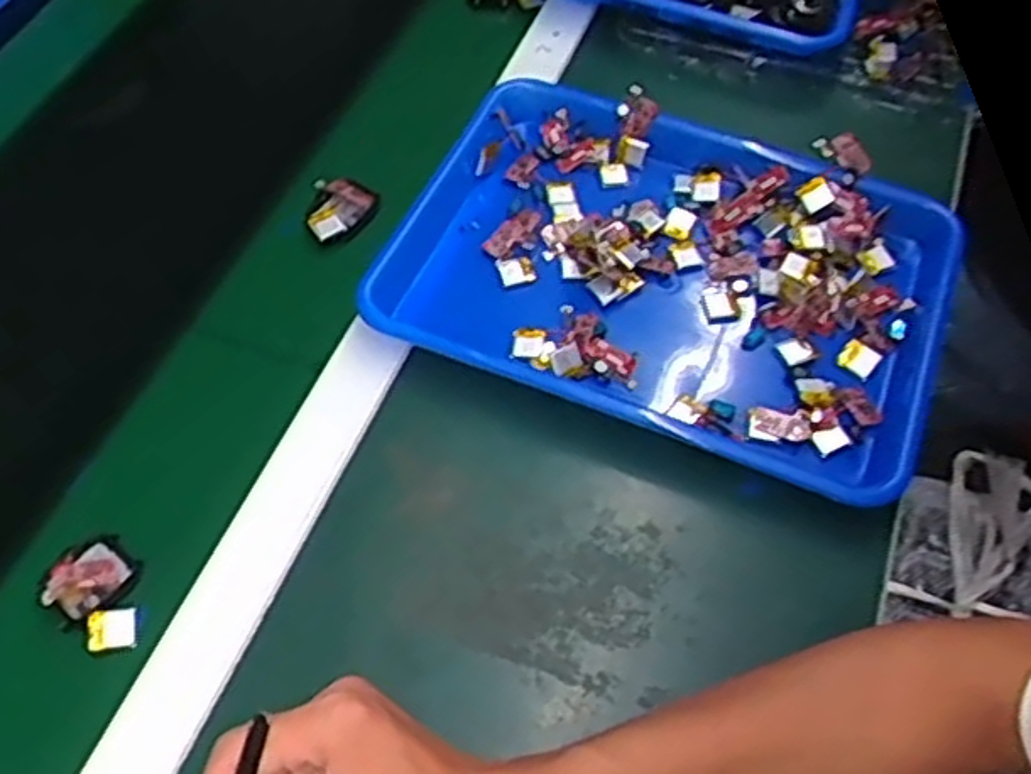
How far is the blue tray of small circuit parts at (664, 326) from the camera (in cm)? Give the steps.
Edge pixels: (421, 193), (935, 380)
Actual size ≈ 34.7 cm
Size in the image = √((935 − 421)² + (380 − 193)²) = 547 px
Focal length ≈ 1040 px
Depth = focal length × actual size ÷ size in the image = 1040 × 34.7 ÷ 547 = 66.0 cm
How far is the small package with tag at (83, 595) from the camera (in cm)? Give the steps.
Edge pixels: (94, 538), (94, 654)
Actual size ≈ 6.0 cm
Size in the image = 654 − 538 = 116 px
Depth = focal length × actual size ÷ size in the image = 1040 × 6.0 ÷ 116 = 53.8 cm
